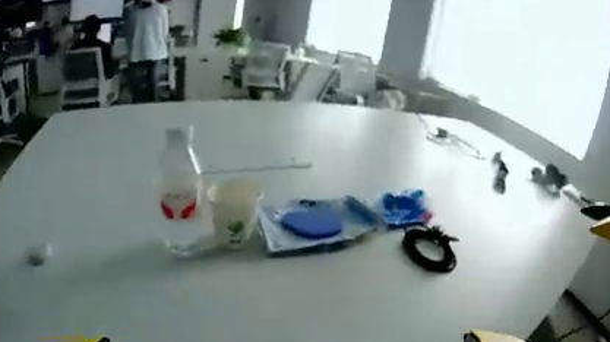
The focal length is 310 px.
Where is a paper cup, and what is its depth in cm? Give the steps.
Pixel: (228, 192)
Opposite edges: (234, 180), (234, 247)
Size in pixels = 247 - 180 = 67 px
True size ~ 9.5 cm
Distance = focal length * true size / size in pixels = 310 * 9.5 / 67 = 44.0 cm
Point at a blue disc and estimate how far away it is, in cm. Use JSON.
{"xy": [313, 224], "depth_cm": 49.9}
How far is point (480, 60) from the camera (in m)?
1.973
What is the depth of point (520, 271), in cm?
47.0
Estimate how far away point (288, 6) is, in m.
4.517
